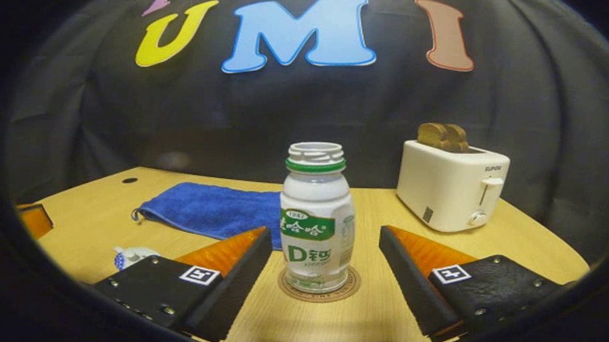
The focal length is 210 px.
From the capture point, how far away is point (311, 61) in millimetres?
378

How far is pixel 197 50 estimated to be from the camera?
379 mm

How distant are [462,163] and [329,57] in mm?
347

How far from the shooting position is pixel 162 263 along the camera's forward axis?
6.9 centimetres

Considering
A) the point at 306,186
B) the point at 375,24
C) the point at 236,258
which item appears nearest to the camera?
the point at 236,258

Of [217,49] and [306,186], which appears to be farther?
[217,49]

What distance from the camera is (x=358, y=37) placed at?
33.2 cm

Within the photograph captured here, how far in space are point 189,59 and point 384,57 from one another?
19.25 inches

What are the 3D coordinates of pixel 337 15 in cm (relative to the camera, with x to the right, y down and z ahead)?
(6.8, -38.9, 31.0)

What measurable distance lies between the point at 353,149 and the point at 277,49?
31.9cm

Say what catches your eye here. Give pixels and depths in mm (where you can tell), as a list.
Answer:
- wooden table (379, 317)
- teapot (134, 256)
- toaster (451, 188): 231 mm
- bottle (316, 217): 140 mm

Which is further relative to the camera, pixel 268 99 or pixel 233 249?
pixel 268 99

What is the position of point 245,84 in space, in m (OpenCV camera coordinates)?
(-0.138, -0.225, 0.422)

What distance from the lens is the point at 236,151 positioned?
50.9 centimetres

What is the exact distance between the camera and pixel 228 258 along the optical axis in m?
0.097

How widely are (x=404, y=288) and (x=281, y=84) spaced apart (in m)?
0.453

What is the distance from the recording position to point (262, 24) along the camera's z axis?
0.339 m

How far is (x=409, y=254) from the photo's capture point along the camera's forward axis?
9.6cm
